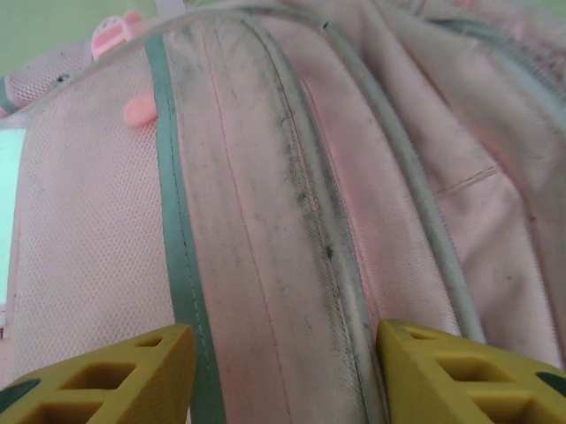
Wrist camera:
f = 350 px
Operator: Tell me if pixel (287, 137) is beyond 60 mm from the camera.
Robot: yes
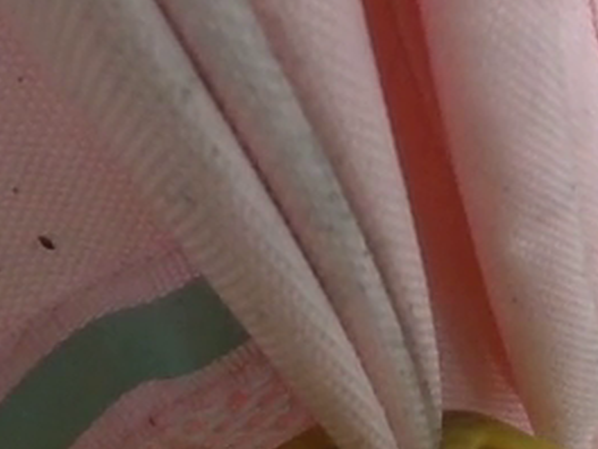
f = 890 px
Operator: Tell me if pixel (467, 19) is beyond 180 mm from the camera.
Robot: no
